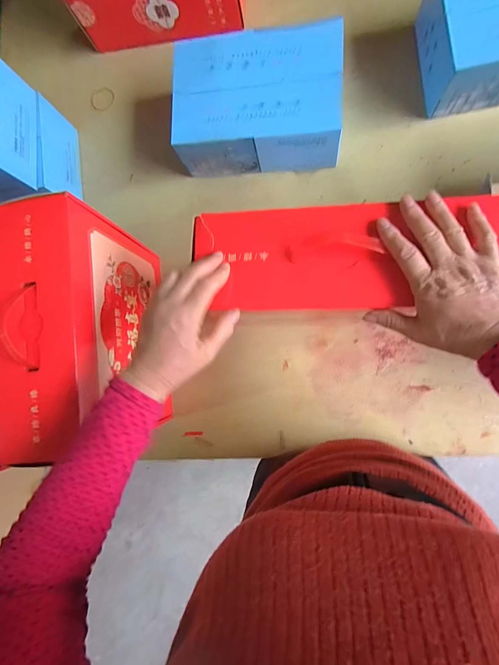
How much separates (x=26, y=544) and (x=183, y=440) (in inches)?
13.86

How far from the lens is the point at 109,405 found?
317 mm

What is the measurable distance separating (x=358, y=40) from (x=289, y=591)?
859mm

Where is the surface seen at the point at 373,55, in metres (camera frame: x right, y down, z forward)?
(0.238, -0.531, 0.628)

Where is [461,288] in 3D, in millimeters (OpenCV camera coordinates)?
(199, -42, 307)

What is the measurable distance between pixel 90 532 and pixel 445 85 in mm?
799

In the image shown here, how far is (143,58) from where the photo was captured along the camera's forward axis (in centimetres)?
70.2

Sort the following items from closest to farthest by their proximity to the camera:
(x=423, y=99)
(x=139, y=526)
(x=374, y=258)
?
1. (x=374, y=258)
2. (x=423, y=99)
3. (x=139, y=526)

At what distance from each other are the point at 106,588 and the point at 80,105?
1572 mm

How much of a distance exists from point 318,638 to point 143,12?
37.67 inches

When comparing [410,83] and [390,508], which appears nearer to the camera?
[390,508]

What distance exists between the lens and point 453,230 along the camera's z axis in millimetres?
319

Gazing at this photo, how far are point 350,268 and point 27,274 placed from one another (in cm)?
39.0

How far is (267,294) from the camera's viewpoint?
0.384 meters

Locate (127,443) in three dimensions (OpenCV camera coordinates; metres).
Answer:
(-0.119, 0.109, 0.320)

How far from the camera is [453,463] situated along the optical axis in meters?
1.168

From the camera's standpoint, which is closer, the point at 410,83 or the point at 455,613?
the point at 455,613

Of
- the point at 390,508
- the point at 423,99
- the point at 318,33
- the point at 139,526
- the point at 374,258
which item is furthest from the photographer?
the point at 139,526

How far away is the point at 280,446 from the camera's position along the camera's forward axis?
0.617 meters

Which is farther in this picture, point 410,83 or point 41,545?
point 410,83

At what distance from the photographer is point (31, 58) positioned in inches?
28.89

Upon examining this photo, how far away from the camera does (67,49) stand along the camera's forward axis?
73.2 centimetres

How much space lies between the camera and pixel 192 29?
2.192 ft
